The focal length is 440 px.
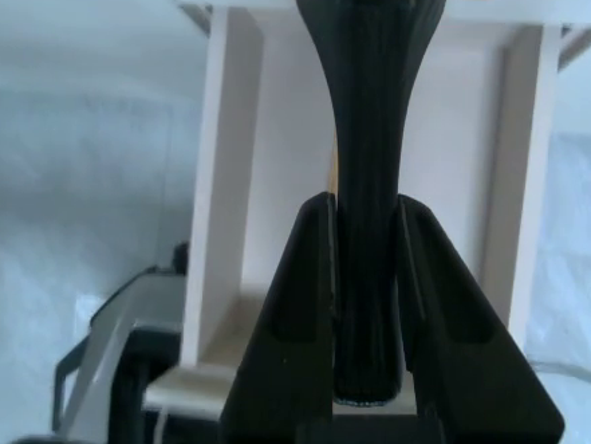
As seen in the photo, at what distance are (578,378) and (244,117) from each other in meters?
0.874

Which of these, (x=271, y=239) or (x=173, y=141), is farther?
(x=173, y=141)

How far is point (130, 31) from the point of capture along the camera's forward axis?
444 millimetres

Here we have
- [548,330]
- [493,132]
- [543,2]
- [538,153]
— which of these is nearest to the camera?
[543,2]

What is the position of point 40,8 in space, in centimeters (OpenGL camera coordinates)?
(-22.4, 18.8, -40.3)

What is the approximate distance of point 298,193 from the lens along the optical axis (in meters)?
0.603

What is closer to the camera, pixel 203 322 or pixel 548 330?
pixel 203 322

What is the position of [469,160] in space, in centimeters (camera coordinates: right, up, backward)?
(23.2, 8.2, -56.5)

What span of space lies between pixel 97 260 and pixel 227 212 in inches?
26.82

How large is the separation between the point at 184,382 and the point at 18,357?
2.816 feet

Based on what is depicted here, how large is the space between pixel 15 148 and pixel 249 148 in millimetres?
823

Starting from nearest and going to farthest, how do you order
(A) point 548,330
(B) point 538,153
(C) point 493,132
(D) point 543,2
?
1. (D) point 543,2
2. (B) point 538,153
3. (C) point 493,132
4. (A) point 548,330

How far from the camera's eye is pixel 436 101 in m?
0.568

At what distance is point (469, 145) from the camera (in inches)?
22.20

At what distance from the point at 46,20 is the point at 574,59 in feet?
1.717

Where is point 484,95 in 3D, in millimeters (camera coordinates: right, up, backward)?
(248, 165, -554)

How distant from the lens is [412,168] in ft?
1.894

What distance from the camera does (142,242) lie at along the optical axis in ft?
3.479

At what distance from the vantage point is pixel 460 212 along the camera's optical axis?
571 millimetres

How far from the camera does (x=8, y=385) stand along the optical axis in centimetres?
113.0

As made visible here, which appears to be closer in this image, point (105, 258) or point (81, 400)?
point (81, 400)

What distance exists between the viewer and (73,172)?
3.600 ft

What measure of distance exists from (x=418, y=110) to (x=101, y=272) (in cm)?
85.1
